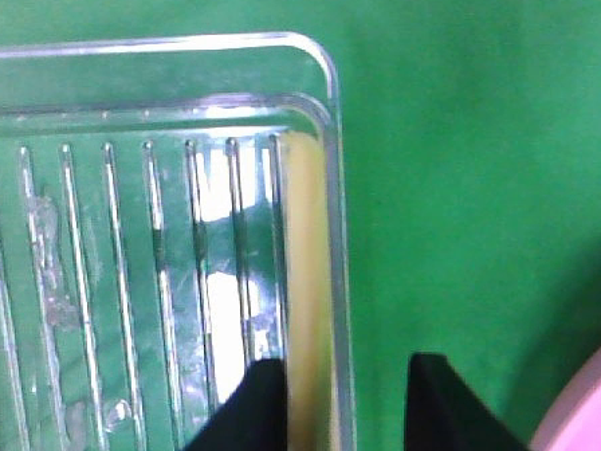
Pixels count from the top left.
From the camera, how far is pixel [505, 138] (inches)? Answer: Roughly 6.8 inches from the viewpoint.
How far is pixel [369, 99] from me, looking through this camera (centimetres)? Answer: It's 17.2 centimetres away.
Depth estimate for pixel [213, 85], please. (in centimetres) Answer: I'd say 17.2 centimetres.
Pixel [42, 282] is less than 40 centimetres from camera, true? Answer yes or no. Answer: yes
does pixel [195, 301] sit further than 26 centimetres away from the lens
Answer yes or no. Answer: no
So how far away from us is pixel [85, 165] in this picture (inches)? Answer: Pixel [85, 165] sits about 7.0 inches away.
